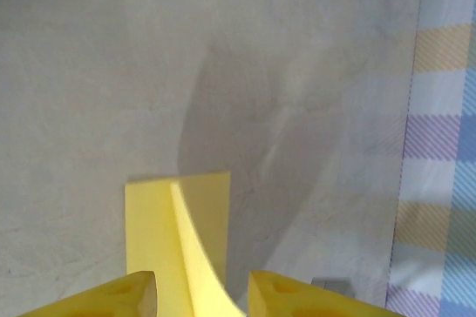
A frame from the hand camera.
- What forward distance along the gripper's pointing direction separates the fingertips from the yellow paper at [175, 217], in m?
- 0.126 m
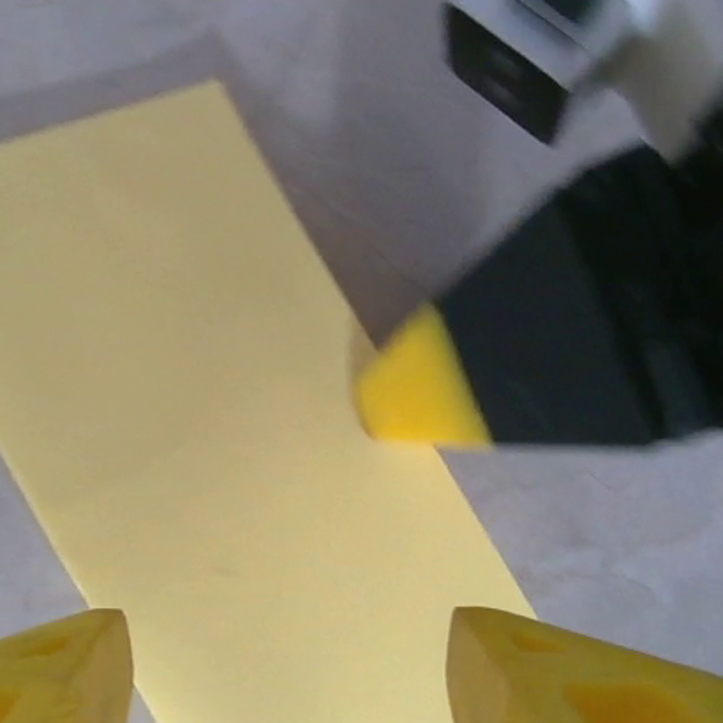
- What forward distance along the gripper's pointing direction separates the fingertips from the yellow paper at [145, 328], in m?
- 0.094 m
